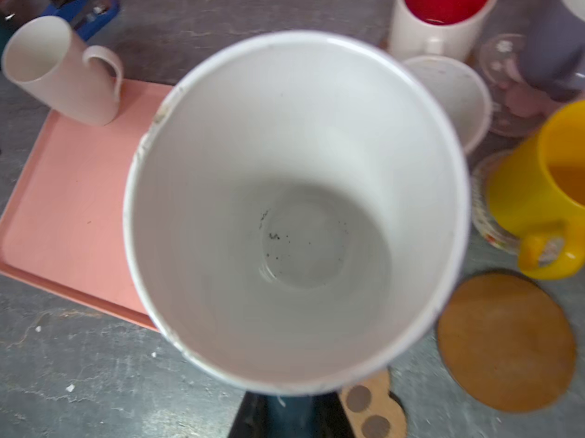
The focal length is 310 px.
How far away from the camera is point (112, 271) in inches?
14.31

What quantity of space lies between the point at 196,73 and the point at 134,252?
44mm

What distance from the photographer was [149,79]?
43.0cm

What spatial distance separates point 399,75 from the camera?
0.070m

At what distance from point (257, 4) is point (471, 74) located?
0.315 metres

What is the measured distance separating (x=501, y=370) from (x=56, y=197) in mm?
527

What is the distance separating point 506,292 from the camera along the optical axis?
0.955ft

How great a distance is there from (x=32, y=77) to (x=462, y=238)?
1.532 feet

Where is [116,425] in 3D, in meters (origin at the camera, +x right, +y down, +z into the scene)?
(-0.184, 0.202, 0.321)

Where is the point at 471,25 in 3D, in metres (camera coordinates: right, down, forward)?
(0.154, -0.157, 0.274)

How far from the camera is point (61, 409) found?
0.333m

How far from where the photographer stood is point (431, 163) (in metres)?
0.074

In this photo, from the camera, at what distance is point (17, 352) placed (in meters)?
0.357

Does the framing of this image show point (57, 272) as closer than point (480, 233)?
No

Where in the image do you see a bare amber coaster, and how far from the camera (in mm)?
(507, 341), 282 mm

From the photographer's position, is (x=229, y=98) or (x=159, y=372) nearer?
(x=229, y=98)

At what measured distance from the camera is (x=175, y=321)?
0.239 feet

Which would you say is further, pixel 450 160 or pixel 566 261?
pixel 566 261
